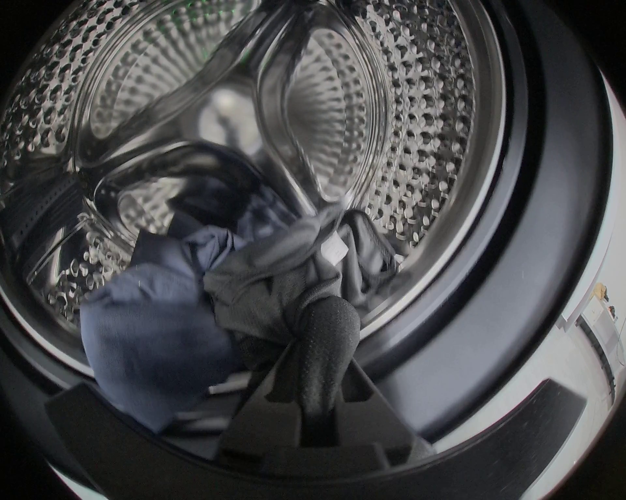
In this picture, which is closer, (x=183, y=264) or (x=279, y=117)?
(x=183, y=264)

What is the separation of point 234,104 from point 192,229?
165mm

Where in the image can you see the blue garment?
[149,325]

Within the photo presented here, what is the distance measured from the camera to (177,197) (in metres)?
0.215

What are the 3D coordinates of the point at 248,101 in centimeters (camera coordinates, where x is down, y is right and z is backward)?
(-17.7, -7.7, -15.5)

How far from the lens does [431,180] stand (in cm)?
23.2

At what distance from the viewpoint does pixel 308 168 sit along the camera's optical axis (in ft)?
0.799

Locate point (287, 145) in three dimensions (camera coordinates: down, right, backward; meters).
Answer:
(-0.141, -0.035, -0.208)

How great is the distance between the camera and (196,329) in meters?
0.095

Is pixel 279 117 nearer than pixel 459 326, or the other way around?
pixel 459 326

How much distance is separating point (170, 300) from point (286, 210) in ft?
0.695

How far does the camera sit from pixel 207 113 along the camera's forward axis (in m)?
0.147

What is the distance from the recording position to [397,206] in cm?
30.1

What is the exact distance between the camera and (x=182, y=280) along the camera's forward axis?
123mm

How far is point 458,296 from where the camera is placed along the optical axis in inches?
3.07

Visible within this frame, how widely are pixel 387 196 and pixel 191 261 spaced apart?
0.341 m

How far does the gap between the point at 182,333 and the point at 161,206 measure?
22.3 centimetres

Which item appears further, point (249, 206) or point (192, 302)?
point (249, 206)
